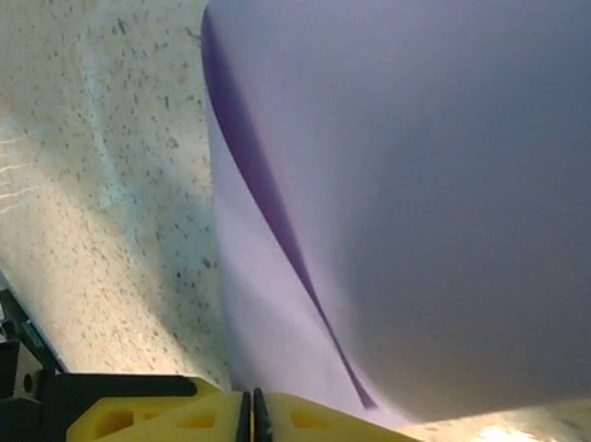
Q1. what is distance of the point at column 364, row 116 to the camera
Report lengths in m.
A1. Around 0.098 m

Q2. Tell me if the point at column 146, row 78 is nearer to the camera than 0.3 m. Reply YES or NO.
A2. YES

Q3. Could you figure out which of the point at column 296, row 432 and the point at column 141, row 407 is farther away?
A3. The point at column 141, row 407

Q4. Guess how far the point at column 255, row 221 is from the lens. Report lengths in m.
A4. Around 0.137 m

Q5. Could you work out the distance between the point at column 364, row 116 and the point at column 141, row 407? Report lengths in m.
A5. Around 0.095 m

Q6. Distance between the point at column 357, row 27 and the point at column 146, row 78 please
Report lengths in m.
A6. Around 0.084 m

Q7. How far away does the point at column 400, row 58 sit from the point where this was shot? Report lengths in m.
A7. Around 0.089 m

